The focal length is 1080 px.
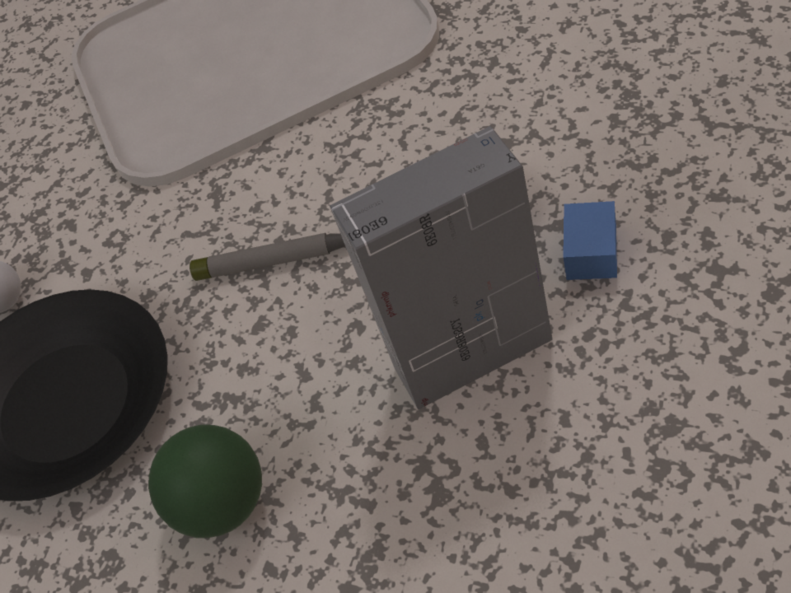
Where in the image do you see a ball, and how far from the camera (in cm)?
(205,481), 61.0 cm

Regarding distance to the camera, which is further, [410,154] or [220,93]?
[220,93]

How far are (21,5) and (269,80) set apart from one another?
308mm

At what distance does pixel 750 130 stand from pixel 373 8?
1.100 ft

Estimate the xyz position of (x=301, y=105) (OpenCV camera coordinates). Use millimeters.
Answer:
(-75, -153, 862)

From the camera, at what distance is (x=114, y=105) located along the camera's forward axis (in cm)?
91.1

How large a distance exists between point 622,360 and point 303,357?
20.9 cm

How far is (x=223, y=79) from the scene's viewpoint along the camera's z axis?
2.955ft

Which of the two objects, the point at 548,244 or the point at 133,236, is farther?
the point at 133,236

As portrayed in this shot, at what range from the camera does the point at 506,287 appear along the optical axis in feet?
2.05

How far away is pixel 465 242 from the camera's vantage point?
22.88 inches

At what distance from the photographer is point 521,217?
58.7 centimetres

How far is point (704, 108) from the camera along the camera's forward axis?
2.543 ft

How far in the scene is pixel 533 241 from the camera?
0.61 m

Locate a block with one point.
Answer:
(590, 240)

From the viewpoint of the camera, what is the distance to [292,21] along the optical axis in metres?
0.93

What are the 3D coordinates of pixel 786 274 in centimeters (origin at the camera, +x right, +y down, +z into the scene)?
(24.6, -1.4, 68.0)

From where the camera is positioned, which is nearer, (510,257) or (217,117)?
(510,257)
